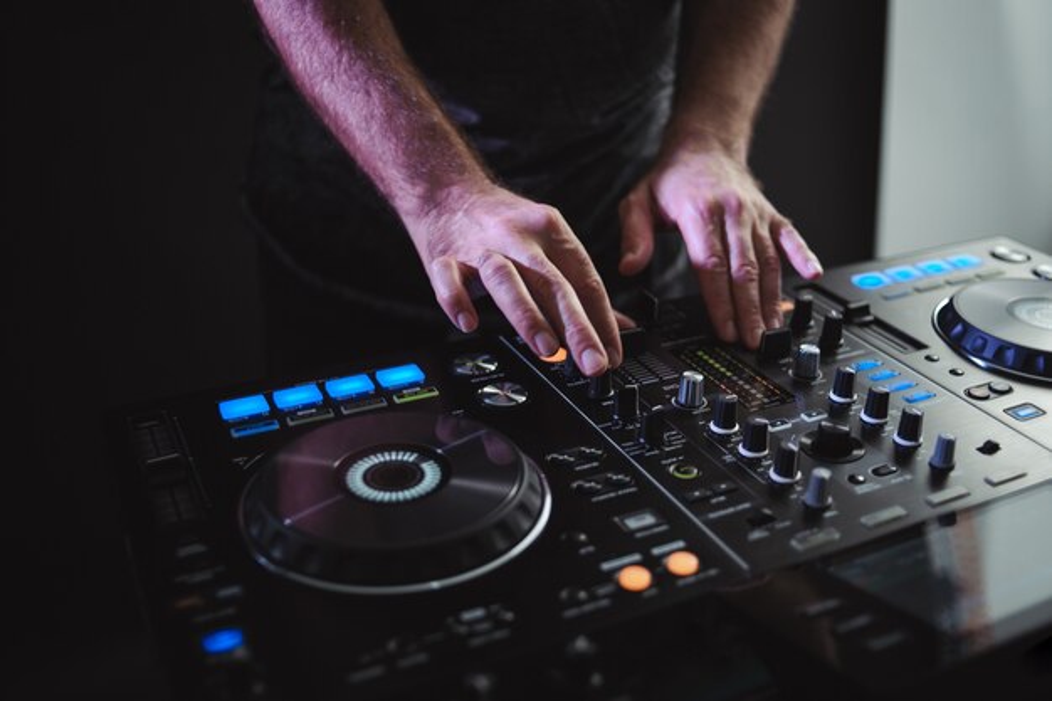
[INFO] length (the turntable platter @ (392, 503)): 15.3 cm
[INFO] the turntable platter @ (392, 503) depth (from camera): 82.2 cm
